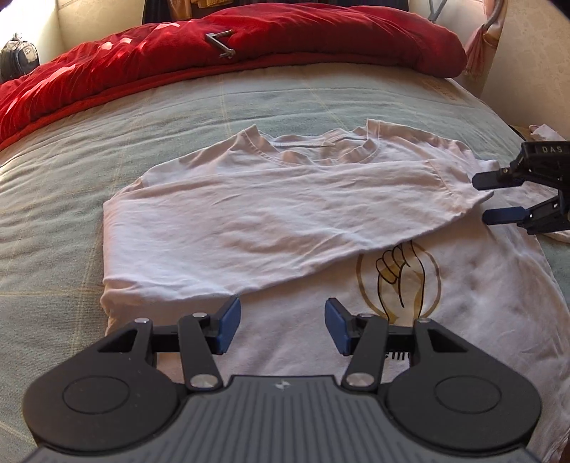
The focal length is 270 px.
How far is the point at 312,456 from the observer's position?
0.035m

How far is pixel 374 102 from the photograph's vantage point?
0.409 metres

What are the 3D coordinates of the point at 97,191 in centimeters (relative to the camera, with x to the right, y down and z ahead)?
(-23.3, -6.1, 27.1)

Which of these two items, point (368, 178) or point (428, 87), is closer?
point (368, 178)

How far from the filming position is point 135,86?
0.467 m

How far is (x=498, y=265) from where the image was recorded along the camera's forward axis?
0.206 meters

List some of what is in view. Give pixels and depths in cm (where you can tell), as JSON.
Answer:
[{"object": "dark bag", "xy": [18, 61]}, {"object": "red duvet", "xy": [249, 46], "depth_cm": 48.8}, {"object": "white long-sleeved shirt", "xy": [200, 256], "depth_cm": 20.9}, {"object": "green bedcover", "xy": [107, 125], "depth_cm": 38.3}, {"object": "cuff", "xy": [460, 182], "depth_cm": 27.2}, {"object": "small metal bracket", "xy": [221, 45], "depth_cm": 47.8}]

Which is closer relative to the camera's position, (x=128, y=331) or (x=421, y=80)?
(x=128, y=331)

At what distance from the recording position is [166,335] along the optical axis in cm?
9.1

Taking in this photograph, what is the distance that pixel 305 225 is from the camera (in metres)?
0.230

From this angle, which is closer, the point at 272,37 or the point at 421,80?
the point at 272,37

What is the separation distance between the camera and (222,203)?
24.5 cm

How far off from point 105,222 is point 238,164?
158 mm

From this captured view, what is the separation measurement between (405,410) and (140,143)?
414 millimetres

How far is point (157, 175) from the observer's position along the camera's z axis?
0.270 m

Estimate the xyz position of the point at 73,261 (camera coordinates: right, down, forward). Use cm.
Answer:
(-20.7, 2.1, 20.3)

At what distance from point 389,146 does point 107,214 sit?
1.143 feet

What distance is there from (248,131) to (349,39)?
47.5 centimetres
